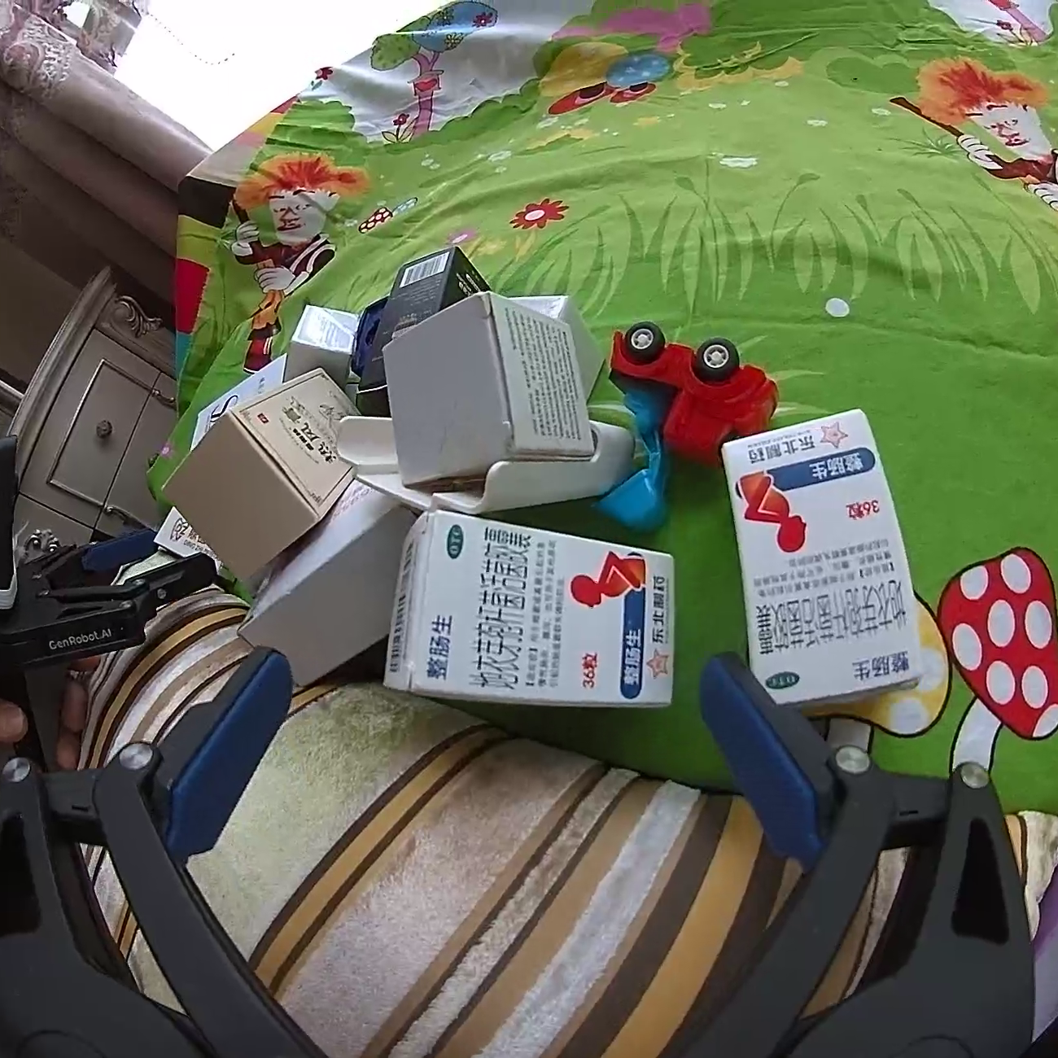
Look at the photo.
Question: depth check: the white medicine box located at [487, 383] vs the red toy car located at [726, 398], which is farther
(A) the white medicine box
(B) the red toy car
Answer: B

